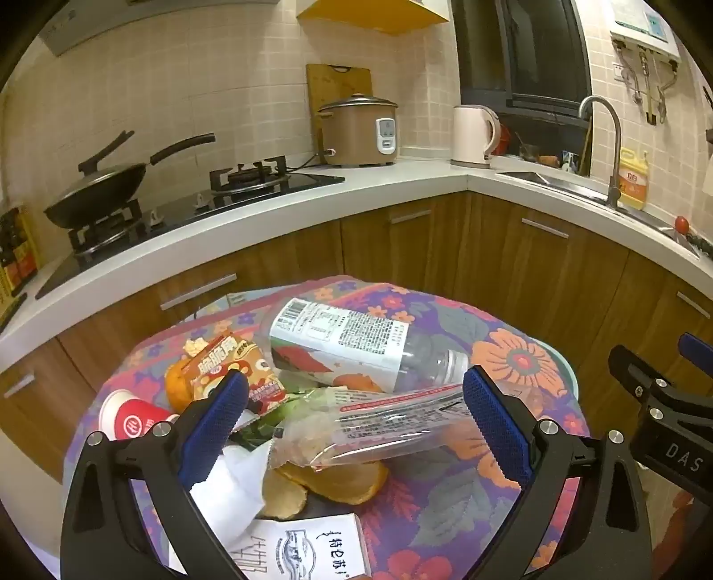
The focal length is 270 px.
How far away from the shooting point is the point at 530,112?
87.1 centimetres

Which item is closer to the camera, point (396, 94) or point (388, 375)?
point (388, 375)

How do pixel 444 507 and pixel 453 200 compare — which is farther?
pixel 453 200

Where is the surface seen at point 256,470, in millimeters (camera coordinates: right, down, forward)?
(-59, 102, 129)

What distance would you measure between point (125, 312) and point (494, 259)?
0.920m

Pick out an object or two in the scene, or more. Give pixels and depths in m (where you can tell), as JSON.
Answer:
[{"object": "clear plastic bottle", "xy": [357, 339]}, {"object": "red-and-white paper cup", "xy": [129, 420]}, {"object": "small table", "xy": [513, 353], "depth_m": 0.265}, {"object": "white carton", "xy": [312, 553]}, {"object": "orange snack packet", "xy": [232, 366]}, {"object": "clear film wrapper", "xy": [379, 428]}]

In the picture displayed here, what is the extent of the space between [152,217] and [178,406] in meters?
0.374

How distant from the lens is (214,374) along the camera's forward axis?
19.9 centimetres

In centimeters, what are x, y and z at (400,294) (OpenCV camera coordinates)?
(6.0, -0.1, 37.6)

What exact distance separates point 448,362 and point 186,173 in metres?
0.959

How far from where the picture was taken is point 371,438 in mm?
130

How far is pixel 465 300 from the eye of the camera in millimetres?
921

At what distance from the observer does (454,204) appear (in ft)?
2.439

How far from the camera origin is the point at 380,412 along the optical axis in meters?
0.148

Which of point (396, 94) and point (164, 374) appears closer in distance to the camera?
point (164, 374)

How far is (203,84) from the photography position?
2.006 feet

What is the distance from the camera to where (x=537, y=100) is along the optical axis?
0.811 meters

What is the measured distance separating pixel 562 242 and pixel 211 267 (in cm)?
79.5
